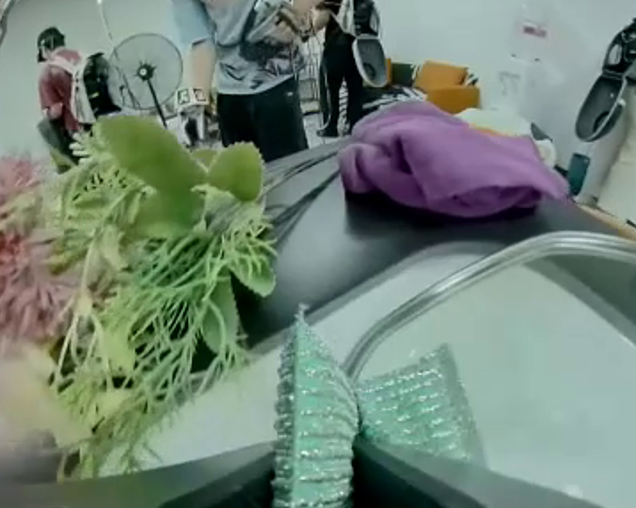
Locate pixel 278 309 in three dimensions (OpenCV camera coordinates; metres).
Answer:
(-0.020, 0.028, 0.132)

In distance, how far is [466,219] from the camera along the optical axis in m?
0.155

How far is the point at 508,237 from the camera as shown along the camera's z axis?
141 mm

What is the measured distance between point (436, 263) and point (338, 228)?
6.2 centimetres

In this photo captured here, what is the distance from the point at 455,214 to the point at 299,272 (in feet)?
0.329

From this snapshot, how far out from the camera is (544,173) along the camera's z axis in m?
0.135

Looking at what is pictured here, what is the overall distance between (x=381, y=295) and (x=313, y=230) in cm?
6.1

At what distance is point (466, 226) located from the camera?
15.1cm

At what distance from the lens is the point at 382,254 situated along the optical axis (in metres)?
0.146

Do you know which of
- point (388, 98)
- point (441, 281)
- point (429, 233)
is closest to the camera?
point (441, 281)

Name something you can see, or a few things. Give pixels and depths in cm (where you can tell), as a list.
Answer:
- lid [620, 377]
- purple cloth [450, 155]: 13.1 cm
- flowers [121, 269]

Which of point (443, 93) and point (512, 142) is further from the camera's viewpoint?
point (443, 93)

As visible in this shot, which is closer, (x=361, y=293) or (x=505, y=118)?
(x=361, y=293)

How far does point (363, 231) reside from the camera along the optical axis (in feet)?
0.524

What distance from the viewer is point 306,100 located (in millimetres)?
3573

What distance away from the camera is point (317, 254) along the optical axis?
0.152 metres

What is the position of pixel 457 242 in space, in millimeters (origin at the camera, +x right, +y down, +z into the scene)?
(80, -9, 144)
